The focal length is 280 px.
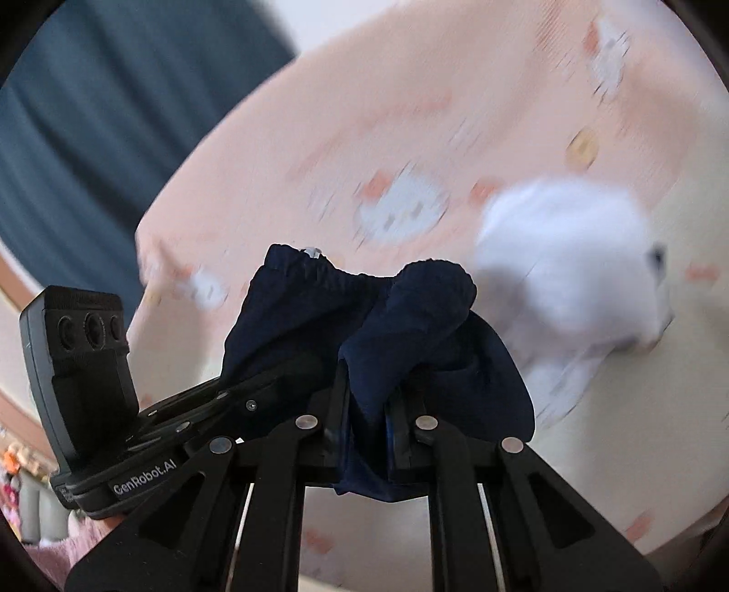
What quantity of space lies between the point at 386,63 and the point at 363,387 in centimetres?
46.4

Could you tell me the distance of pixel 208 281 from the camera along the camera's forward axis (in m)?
0.68

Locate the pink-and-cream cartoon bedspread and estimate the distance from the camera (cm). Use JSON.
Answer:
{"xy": [410, 137], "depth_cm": 40.3}

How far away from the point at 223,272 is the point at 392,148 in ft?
1.64

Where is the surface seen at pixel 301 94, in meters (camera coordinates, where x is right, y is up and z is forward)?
(-0.101, 0.348, 0.366)

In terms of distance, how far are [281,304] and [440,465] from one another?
9.2 cm

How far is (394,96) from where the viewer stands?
359mm

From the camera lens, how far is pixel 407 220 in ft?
1.62

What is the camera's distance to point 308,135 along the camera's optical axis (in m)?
0.42

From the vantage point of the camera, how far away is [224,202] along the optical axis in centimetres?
52.4

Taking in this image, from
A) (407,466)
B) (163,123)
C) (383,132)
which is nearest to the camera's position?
(407,466)

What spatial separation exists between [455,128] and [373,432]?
465mm

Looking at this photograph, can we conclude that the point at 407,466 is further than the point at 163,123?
No

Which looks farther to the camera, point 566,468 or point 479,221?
point 479,221

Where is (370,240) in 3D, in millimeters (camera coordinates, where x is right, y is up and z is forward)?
(17, 119, 527)

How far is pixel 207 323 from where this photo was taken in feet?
2.47

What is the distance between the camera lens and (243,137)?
0.42 m

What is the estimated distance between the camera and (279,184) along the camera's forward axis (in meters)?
0.49
